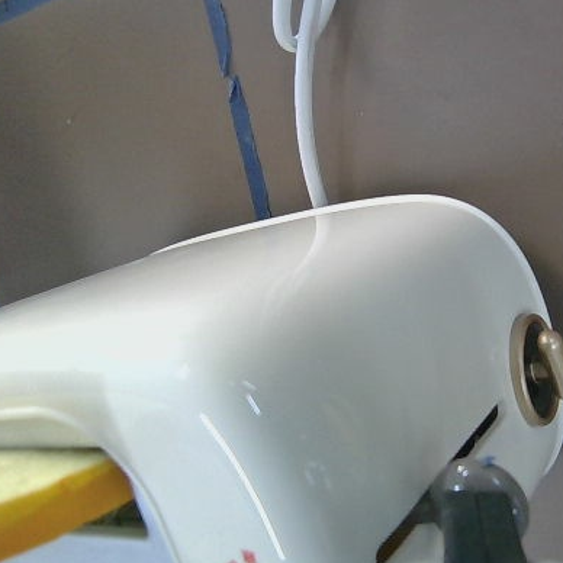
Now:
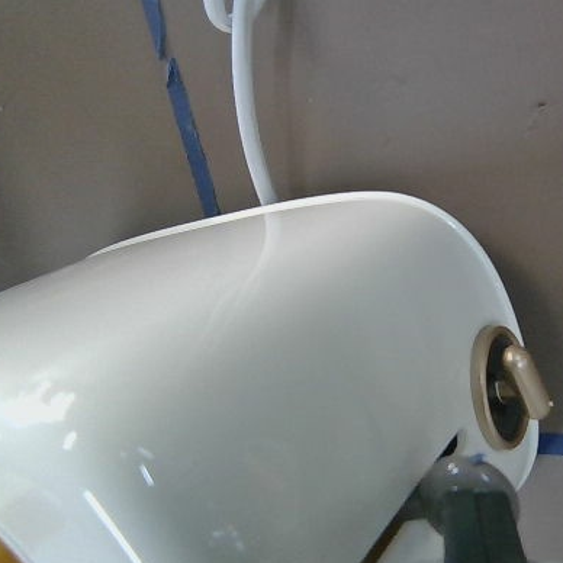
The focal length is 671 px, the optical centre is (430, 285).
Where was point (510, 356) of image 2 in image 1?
[544, 339]
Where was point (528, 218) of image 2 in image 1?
[559, 221]
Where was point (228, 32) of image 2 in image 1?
[293, 52]
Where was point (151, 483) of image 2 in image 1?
[257, 410]
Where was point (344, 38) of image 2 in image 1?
[396, 59]
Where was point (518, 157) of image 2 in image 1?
[551, 165]
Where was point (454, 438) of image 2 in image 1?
[495, 409]
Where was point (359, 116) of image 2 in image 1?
[406, 129]
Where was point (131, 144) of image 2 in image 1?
[192, 153]
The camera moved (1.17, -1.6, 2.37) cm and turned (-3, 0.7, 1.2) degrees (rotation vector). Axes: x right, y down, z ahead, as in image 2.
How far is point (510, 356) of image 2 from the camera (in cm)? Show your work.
In image 1: (544, 339)
Lens distortion: small
Without the rotation = (544, 339) rotated by (3, -0.7, -1.2) degrees = (536, 301)
Shift in y = 301 - 356 = -55 px
Pixels from centre = 301 - 285 = 16 px
Depth = (focal length · move down - pixels from centre · move ahead) / shift = (671 · (-1.6) - 16 · 2.37) / (-55) = (-1073.6 - 37.92) / (-55) = -1111.52 / (-55) = 20.2 cm
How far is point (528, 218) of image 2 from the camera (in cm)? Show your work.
In image 1: (559, 221)
Lens distortion: small
Without the rotation = (559, 221) rotated by (3, -0.7, -1.2) degrees = (550, 183)
Shift in y = 183 - 218 = -35 px
Pixels from centre = 183 - 285 = -102 px
Depth = (focal length · move down - pixels from centre · move ahead) / shift = (671 · (-1.6) - (-102) · 2.37) / (-35) = (-1073.6 - (-241.74)) / (-35) = -831.86 / (-35) = 23.8 cm
